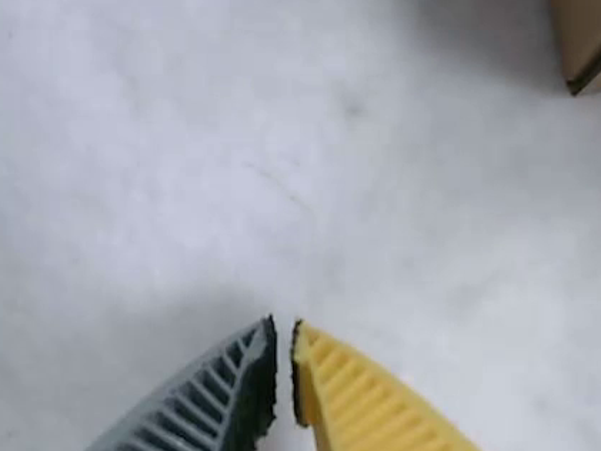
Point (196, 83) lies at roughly 17.7 cm from the camera.
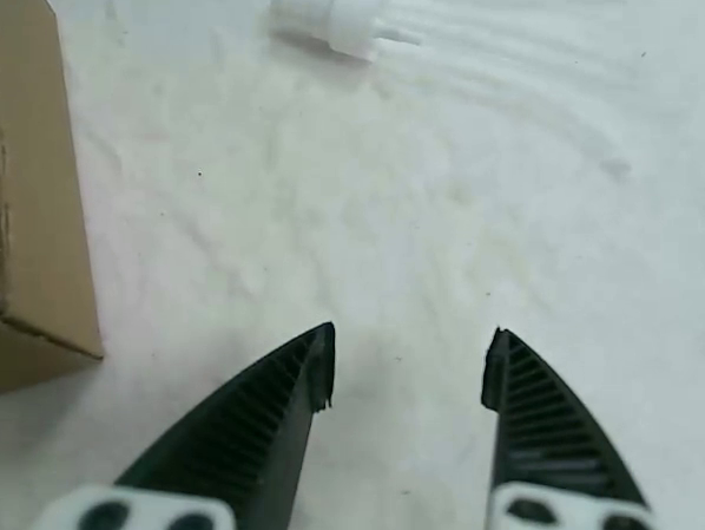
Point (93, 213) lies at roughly 19.5 cm from the camera.
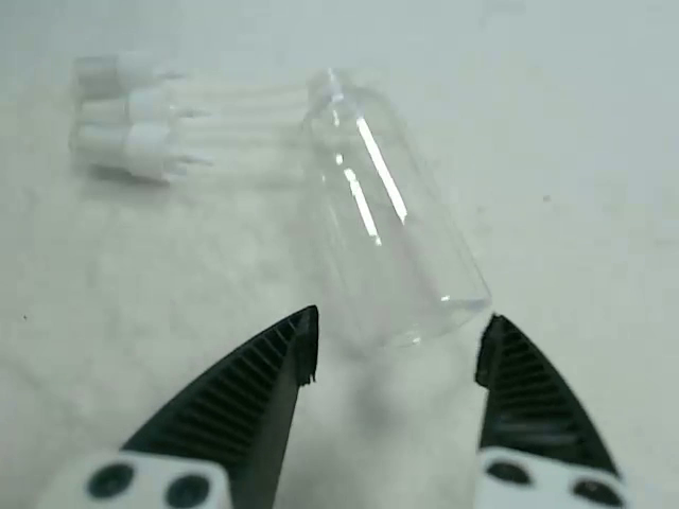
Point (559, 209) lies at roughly 19.7 cm from the camera.
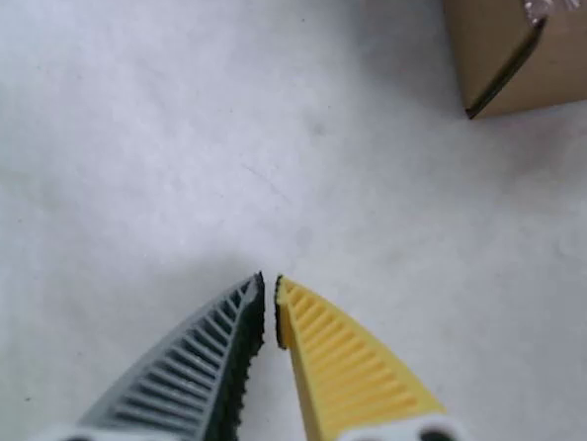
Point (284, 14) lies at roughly 18.7 cm from the camera.
